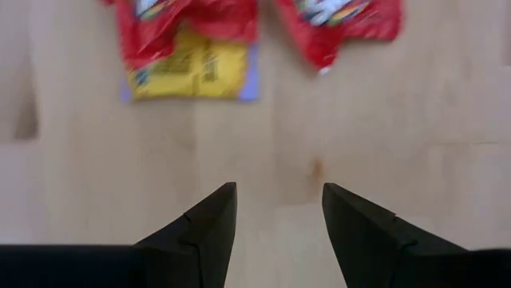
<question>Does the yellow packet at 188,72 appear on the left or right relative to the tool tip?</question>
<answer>Left!</answer>
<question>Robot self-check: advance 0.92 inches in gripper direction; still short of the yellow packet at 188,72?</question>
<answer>yep</answer>
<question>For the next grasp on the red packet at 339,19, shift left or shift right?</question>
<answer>I'd say right.</answer>
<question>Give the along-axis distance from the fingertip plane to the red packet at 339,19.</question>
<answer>Roughly 1.9 inches ahead of the tips.</answer>
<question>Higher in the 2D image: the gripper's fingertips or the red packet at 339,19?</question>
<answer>The red packet at 339,19 is higher in the 2D image.</answer>
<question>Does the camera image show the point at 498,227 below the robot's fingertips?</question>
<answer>Yep.</answer>
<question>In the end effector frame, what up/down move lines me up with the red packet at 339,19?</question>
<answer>Jog 2.7 inches up.</answer>
